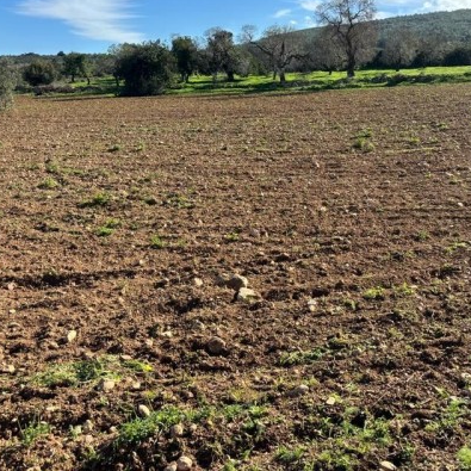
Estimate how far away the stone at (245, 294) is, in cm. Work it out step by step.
Endpoints: (234, 295), (259, 295)
True span ~ 32.8 cm
Span in the image = 259 - 234 = 25 px
Focal length ~ 540 px
Depth = focal length * true span / span in the image = 540 * 32.8 / 25 = 708.5 cm
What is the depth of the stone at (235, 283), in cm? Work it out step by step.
Endpoints: (225, 282), (248, 282)
True span ~ 31.0 cm
Span in the image = 248 - 225 = 23 px
Depth = focal length * true span / span in the image = 540 * 31.0 / 23 = 727.8 cm
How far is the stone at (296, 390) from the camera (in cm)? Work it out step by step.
Endpoints: (286, 395), (308, 386)
True span ~ 21.5 cm
Span in the image = sqrt((308 - 286)**2 + (395 - 386)**2) = 24 px
Depth = focal length * true span / span in the image = 540 * 21.5 / 24 = 483.8 cm
